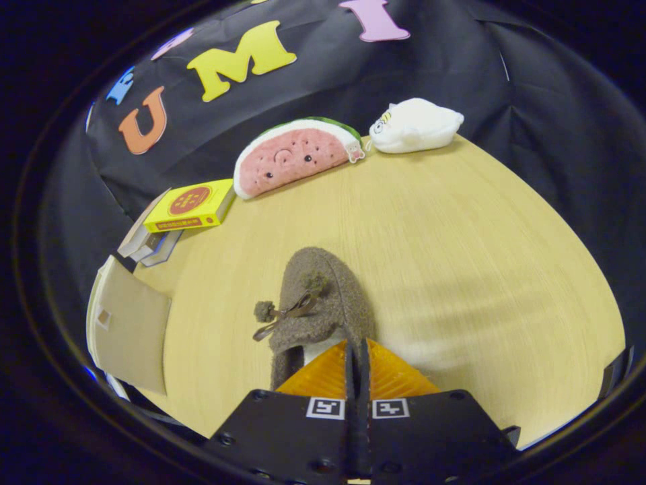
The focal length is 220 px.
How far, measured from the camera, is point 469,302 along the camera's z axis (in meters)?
0.162

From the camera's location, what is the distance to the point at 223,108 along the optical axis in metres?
0.547

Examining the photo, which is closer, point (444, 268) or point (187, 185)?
point (444, 268)

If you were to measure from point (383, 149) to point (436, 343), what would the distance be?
408 mm

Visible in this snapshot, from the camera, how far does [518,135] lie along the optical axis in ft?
1.395

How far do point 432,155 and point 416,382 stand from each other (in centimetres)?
47.4

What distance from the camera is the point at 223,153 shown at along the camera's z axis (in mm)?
685

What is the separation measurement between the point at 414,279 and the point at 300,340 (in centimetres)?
13.5

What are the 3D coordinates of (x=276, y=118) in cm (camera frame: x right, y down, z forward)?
(-17.7, -46.2, 59.5)

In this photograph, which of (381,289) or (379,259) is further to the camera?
(379,259)

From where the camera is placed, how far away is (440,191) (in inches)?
11.64

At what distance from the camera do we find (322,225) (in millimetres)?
328

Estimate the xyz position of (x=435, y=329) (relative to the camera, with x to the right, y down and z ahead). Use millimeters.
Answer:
(96, 89, 159)

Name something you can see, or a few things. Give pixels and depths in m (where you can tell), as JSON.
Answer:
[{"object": "watermelon-slice plush", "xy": [296, 156], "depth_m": 0.412}, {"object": "yellow box", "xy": [190, 205], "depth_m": 0.485}, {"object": "round wooden table", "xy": [468, 269], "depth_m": 0.187}, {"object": "white plush", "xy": [415, 125], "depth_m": 0.318}, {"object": "brown fuzzy shoe", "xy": [323, 296]}, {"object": "beige storage box", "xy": [131, 330]}]

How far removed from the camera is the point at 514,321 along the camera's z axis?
0.125 meters

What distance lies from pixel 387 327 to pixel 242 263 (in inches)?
9.77

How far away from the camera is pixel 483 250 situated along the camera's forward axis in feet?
0.638
